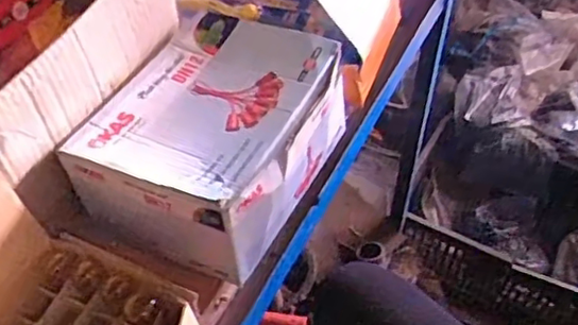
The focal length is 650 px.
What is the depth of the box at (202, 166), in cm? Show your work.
Endpoints: (299, 30), (152, 250)
Real span ≈ 22.2 cm
Apparent span = √((299 − 152)² + (250 − 30)²) = 265 px
Distance = focal length × real span ÷ apparent span = 650 × 22.2 ÷ 265 = 54.5 cm
